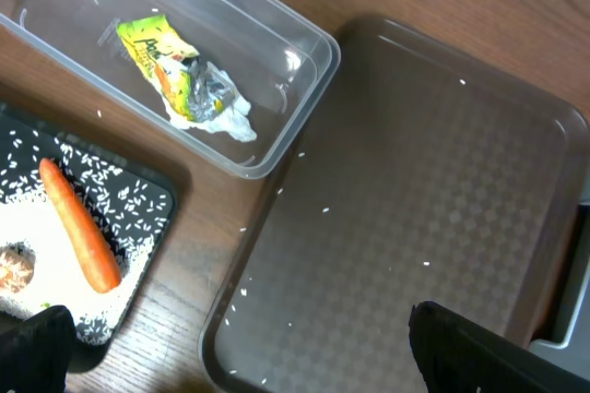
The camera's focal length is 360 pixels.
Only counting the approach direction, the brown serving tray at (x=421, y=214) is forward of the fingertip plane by 24.8 centimeters.
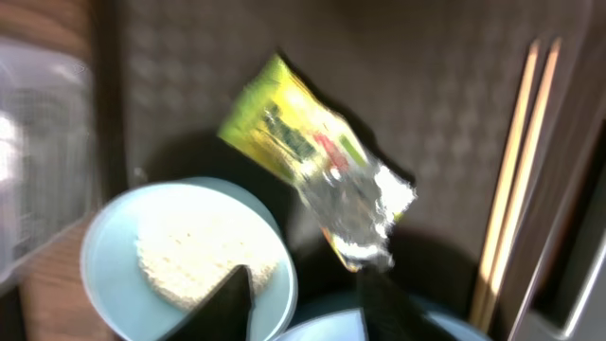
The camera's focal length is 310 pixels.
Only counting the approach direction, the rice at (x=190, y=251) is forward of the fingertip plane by 9.0 centimeters.
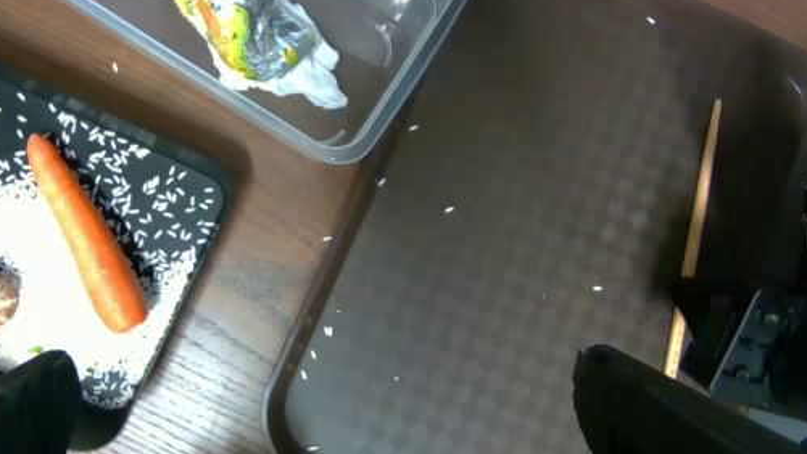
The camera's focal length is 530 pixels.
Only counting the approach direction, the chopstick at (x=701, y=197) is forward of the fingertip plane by 26.0 centimeters.
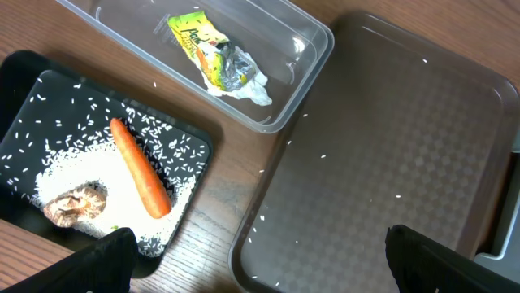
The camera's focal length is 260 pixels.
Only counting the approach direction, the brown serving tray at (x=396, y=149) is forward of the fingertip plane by 25.6 centimeters.
